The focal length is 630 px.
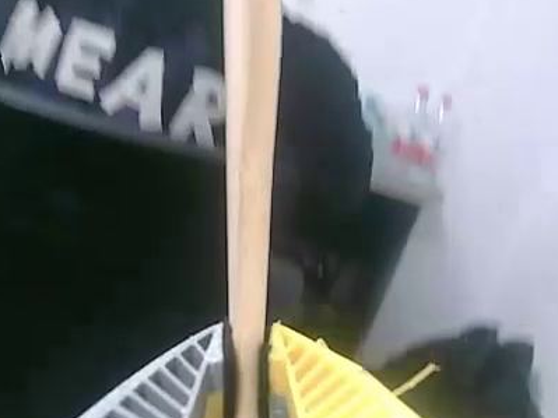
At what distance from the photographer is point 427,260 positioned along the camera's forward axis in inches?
74.85

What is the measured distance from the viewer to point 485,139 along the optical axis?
66.45 inches

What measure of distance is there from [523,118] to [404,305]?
0.712m

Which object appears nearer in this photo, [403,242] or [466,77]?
[466,77]

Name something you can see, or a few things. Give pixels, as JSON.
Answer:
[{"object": "single chopstick", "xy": [248, 111]}]

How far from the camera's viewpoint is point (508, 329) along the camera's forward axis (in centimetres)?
155.3

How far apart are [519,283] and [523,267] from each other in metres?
0.040

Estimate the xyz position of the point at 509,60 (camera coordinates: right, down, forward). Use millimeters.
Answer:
(589, -378, 1617)

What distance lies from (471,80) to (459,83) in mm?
52

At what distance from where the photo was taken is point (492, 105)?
1660 mm

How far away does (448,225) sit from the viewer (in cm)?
181.8

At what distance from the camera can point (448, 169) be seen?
181.3 centimetres

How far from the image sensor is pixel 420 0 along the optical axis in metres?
1.692

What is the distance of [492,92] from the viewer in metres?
1.663

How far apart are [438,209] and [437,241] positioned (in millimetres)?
96

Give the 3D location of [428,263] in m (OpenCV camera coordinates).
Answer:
(0.451, 0.164, 1.894)
